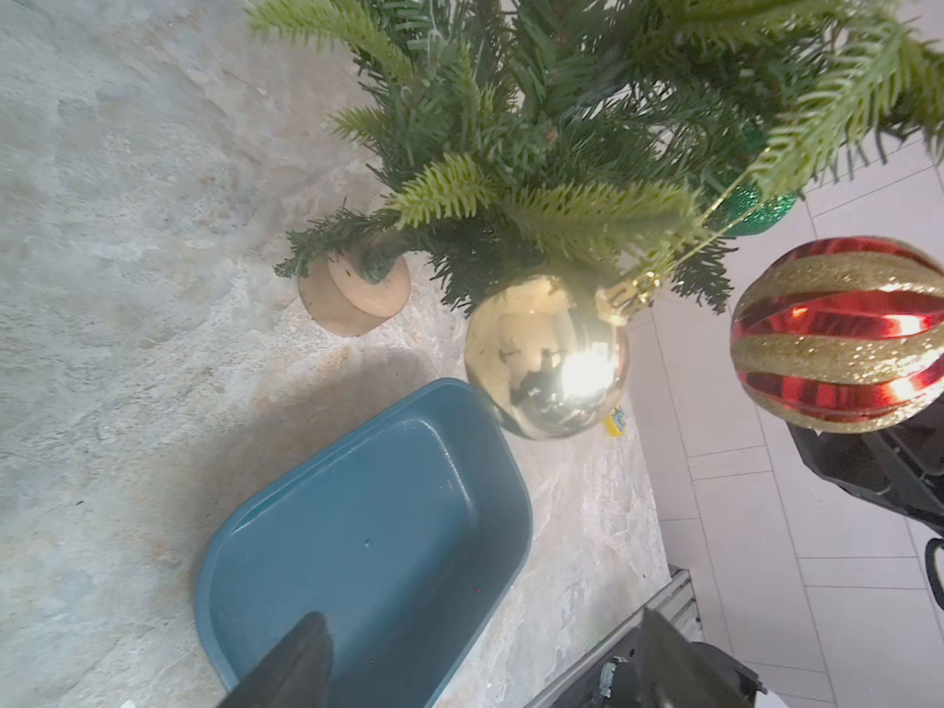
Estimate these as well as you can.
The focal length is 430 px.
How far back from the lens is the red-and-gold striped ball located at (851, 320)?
14.8 centimetres
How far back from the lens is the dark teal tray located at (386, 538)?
34.0 centimetres
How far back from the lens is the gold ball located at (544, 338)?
13.2 centimetres
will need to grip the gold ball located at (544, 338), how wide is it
5.2 centimetres
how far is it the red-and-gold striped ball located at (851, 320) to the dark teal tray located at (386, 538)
31.4 centimetres
